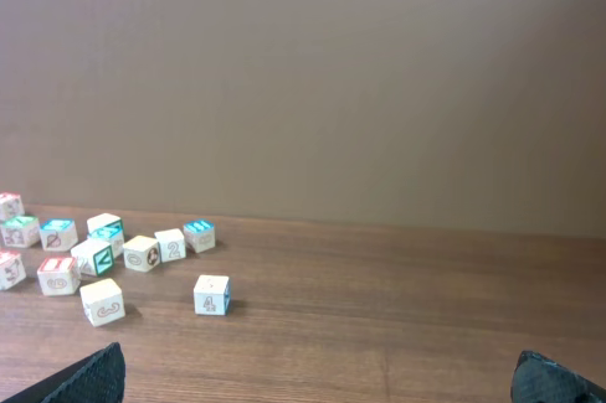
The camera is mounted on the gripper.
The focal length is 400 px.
**Question:** Is the cream cube at pixel column 101, row 295 or the plain block at pixel column 142, row 249 located farther from the gripper's fingertips?
**Answer:** The plain block

**Question:** Along the camera's axes, how far is it from the cream cube at pixel column 101, row 295 to the pale block at pixel column 169, row 237 in each of left/right, up/down and forward/back?
**Answer:** 22 millimeters right, then 51 millimeters up, then 117 millimeters forward

